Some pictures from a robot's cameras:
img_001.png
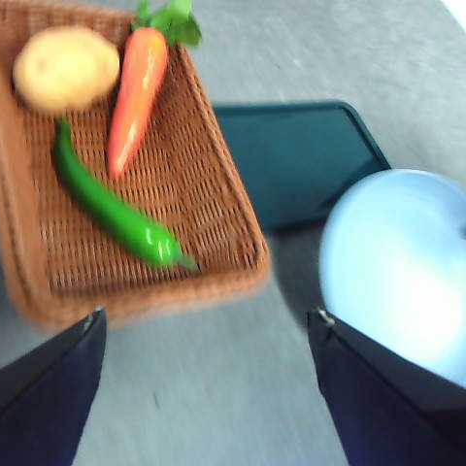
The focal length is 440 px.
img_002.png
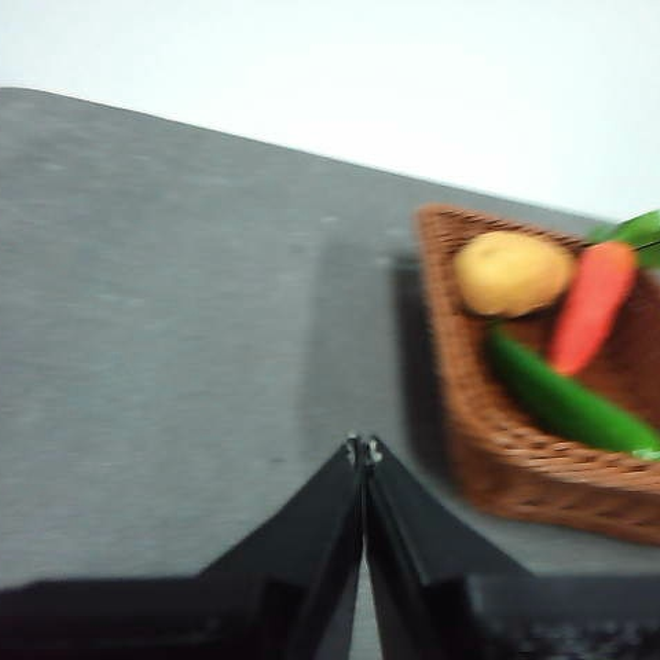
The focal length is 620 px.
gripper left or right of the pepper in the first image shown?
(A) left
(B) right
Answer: (B) right
